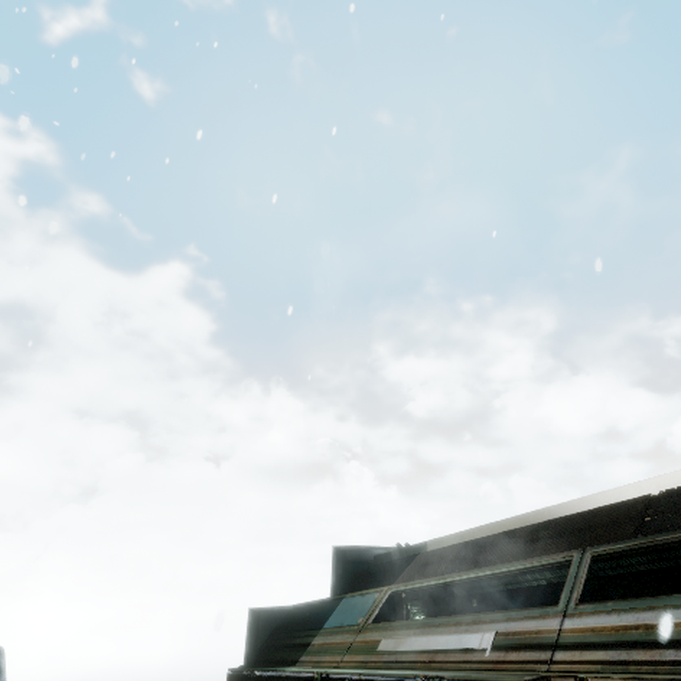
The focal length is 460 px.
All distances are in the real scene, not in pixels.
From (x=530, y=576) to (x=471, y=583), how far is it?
1777 millimetres

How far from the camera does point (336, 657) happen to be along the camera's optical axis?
685 centimetres

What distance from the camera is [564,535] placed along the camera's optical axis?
6.30 metres

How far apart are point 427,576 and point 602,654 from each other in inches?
194

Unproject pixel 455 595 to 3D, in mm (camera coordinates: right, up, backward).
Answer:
(2974, -6241, -11892)

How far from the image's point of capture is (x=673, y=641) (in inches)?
127

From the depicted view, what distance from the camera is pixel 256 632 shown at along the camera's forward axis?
31.5 feet

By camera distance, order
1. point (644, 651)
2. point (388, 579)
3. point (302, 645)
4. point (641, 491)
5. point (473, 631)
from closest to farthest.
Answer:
point (644, 651) < point (473, 631) < point (641, 491) < point (302, 645) < point (388, 579)

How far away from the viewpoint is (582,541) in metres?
5.87

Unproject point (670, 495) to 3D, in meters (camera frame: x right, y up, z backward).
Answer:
(4.07, -1.88, -5.44)

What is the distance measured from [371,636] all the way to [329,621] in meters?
1.71

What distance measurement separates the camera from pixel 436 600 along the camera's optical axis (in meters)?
11.6

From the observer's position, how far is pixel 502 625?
4.73 metres

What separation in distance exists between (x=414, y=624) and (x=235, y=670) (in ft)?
14.8

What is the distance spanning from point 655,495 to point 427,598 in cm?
736

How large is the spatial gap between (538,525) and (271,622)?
18.8 ft

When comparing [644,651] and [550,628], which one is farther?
[550,628]

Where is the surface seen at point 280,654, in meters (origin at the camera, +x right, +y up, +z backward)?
(-0.90, -5.18, -8.46)

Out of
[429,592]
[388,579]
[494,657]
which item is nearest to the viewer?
[494,657]

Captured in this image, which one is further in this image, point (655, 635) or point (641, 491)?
point (641, 491)

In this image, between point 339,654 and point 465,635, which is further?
point 339,654

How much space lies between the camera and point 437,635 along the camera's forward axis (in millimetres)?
5414

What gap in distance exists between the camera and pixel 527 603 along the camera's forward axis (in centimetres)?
1145
